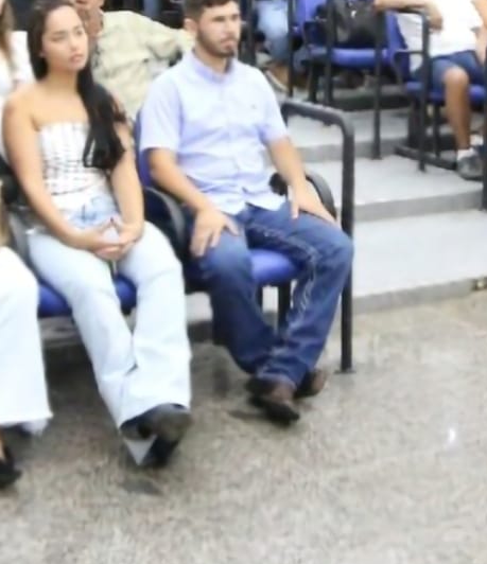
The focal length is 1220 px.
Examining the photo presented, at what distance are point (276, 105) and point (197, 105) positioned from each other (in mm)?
273

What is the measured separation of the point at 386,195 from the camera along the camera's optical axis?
17.2ft

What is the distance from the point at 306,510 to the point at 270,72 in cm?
425

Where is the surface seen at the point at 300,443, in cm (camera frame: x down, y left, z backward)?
(41, -14, -317)

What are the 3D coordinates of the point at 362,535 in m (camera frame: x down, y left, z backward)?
(0.54, -0.25, -2.70)

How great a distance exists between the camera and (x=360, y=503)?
2.85 meters

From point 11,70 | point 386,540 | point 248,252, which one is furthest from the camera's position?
point 11,70

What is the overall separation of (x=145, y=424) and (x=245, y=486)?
0.90 feet

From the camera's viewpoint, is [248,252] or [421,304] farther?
[421,304]

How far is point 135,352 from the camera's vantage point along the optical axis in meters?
2.98

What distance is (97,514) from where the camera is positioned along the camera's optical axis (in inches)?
108

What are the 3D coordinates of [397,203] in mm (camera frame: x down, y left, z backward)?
(-333, -640, -5169)

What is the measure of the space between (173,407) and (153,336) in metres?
0.19

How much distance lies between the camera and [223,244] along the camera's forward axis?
327 centimetres

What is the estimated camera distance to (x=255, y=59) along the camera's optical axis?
6549mm

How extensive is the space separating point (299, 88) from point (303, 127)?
700mm

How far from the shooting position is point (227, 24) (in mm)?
3451

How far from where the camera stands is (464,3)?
585cm

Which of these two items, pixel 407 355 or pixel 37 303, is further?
pixel 407 355

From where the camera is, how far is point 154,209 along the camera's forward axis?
11.4 feet

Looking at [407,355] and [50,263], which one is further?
[407,355]

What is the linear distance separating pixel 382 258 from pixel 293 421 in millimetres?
1498

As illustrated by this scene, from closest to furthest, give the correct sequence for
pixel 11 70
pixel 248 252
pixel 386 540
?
pixel 386 540 → pixel 248 252 → pixel 11 70
